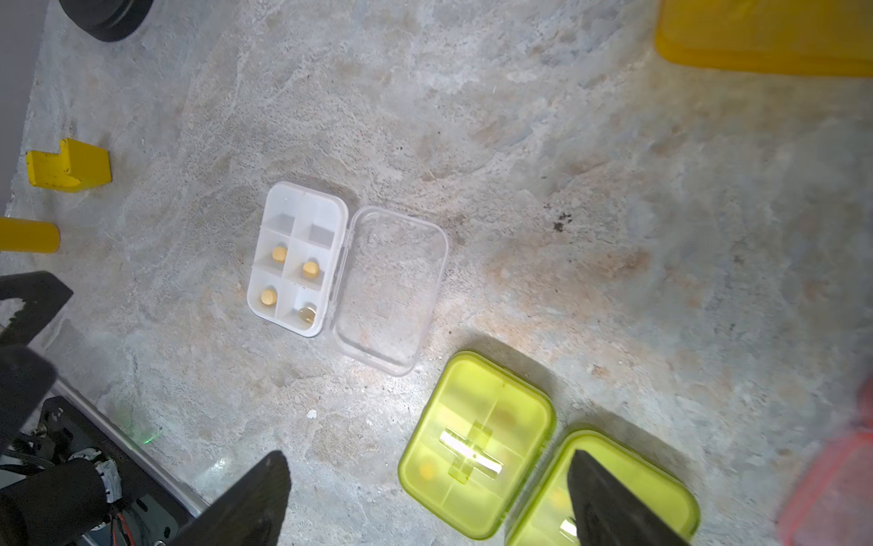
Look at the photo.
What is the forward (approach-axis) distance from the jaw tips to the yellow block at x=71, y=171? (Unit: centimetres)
About 21.9 centimetres along the axis.

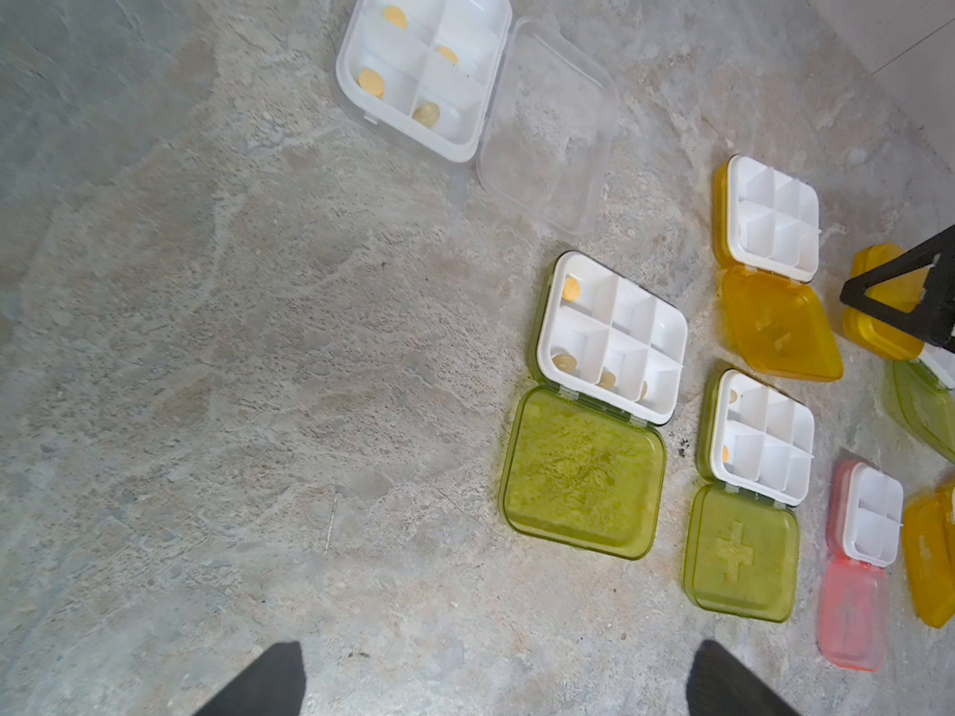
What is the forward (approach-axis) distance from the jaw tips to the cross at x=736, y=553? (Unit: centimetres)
About 14.0 centimetres along the axis.

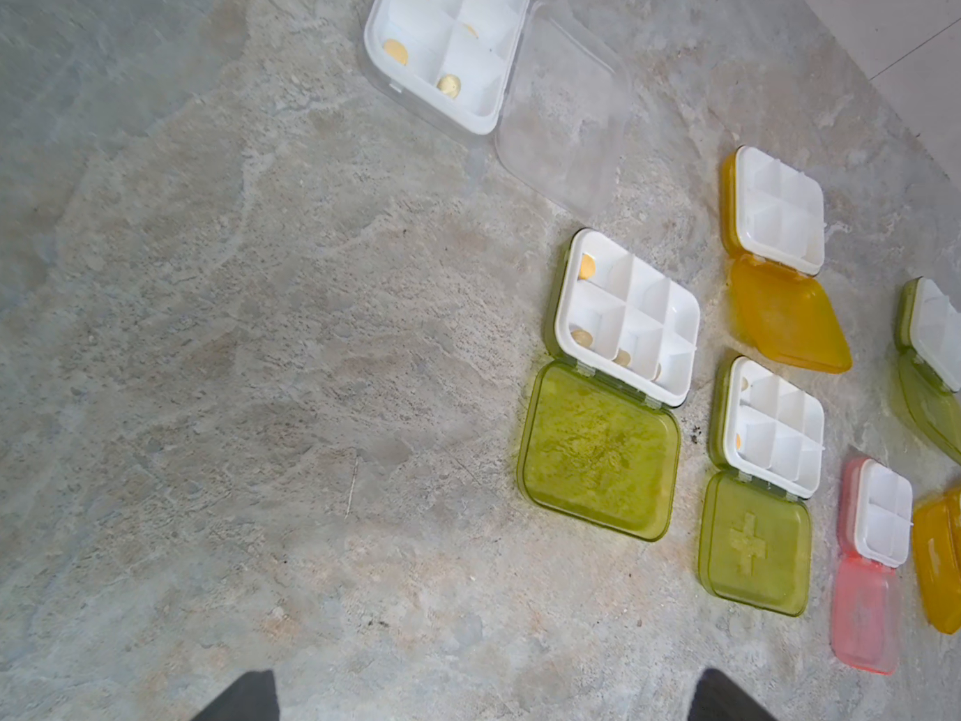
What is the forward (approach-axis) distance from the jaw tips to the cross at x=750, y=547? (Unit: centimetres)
About 16.1 centimetres along the axis.

